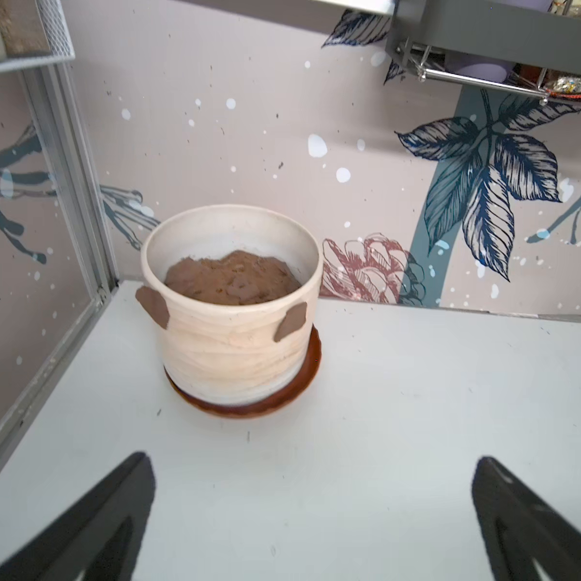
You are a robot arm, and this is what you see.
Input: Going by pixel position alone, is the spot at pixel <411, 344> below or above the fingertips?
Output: In the image, the spot at pixel <411, 344> is above the fingertips.
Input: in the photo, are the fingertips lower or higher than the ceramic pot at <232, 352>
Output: In the photo, the fingertips appear lower than the ceramic pot at <232, 352>.
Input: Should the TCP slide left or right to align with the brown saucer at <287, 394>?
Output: The brown saucer at <287, 394>? left.
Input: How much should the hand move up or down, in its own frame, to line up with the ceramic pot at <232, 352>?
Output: It's 4.5 inches down in the gripper's frame.
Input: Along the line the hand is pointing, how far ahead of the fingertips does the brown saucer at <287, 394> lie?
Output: Estimated 10.1 inches.
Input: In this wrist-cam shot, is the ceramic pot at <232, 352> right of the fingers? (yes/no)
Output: No.
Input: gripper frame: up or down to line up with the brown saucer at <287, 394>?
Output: You'd move down.
